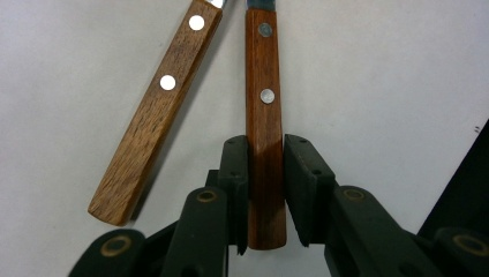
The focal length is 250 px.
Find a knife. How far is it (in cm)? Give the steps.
Position in the image: (118, 193)
Endpoints: (142, 100), (174, 115)
Apparent span = sqrt((174 - 142)^2 + (115 - 100)^2) = 35 px
True span: about 1.4 cm
Distance from the camera = focal length * true span / apparent span = 250 * 1.4 / 35 = 10.0 cm
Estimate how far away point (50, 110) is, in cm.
11.0
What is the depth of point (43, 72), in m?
0.111
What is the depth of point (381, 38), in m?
0.116
